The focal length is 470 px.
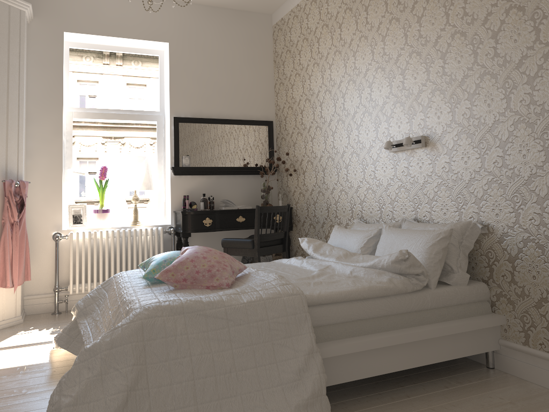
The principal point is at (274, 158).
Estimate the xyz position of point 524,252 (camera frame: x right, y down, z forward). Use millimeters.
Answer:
(1212, 456, 2297)

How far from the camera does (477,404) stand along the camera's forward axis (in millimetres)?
2028

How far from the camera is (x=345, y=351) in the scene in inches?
79.0

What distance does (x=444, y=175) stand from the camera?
9.14ft

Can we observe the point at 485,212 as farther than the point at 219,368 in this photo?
Yes

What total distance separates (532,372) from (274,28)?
12.9 feet

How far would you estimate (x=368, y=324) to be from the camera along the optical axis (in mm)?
2151

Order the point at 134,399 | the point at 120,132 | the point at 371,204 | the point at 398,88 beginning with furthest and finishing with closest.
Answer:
the point at 120,132
the point at 371,204
the point at 398,88
the point at 134,399

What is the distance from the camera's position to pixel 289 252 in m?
4.63

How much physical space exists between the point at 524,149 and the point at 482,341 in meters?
0.98

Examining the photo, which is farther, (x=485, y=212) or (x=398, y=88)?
(x=398, y=88)

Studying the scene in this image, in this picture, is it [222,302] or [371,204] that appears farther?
[371,204]

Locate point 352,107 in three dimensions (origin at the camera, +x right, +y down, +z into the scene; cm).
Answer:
(61, -40, 369)

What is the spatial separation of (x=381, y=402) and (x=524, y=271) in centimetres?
93

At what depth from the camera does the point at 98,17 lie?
4430 millimetres

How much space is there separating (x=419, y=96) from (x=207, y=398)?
2.14 metres

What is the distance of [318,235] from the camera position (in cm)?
418

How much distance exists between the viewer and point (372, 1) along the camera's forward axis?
3.45m

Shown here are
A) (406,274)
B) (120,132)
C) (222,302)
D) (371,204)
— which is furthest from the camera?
(120,132)

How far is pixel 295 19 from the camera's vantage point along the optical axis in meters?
4.63

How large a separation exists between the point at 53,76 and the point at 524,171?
150 inches

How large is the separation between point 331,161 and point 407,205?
1022 millimetres

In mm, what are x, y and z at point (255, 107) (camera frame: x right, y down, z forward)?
(-201, -541, 4987)
